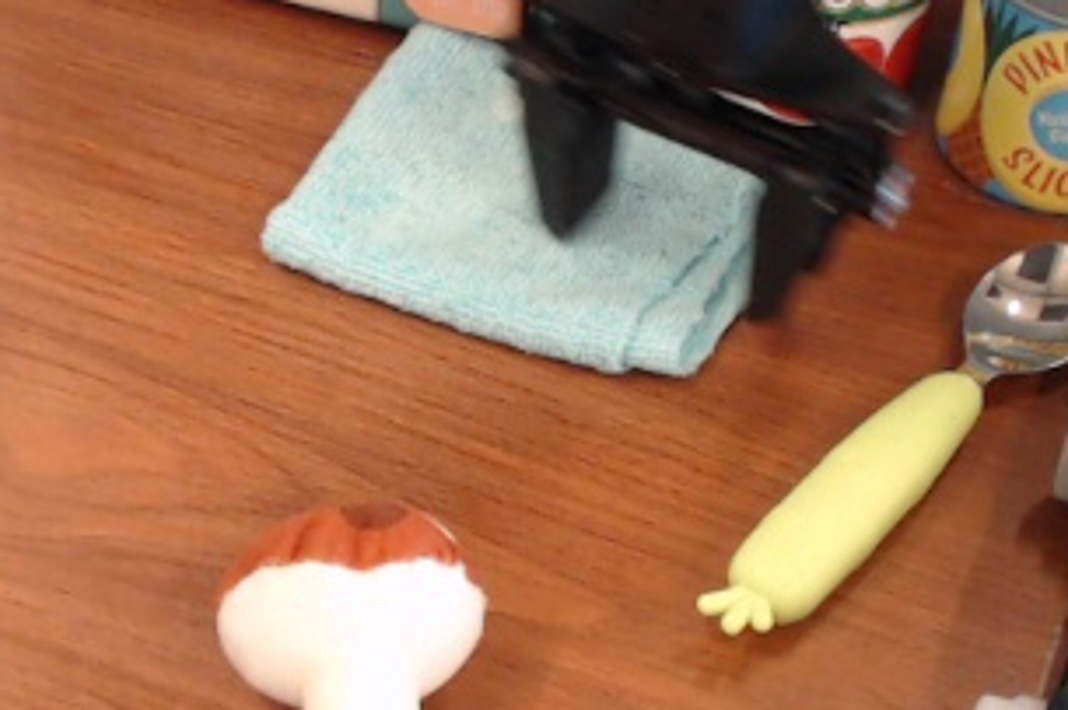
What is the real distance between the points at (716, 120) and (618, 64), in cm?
2.9
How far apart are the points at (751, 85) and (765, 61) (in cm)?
0.9
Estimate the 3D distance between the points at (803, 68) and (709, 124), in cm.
2.8
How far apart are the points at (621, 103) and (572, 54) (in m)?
0.017
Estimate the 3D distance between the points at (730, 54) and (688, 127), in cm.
3.2
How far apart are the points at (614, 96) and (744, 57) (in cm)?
4.0
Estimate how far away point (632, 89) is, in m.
0.495
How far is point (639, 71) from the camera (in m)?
0.498
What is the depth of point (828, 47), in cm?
47.4
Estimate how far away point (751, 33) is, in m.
0.466
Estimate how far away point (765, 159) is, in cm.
48.5
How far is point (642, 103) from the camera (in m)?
0.496
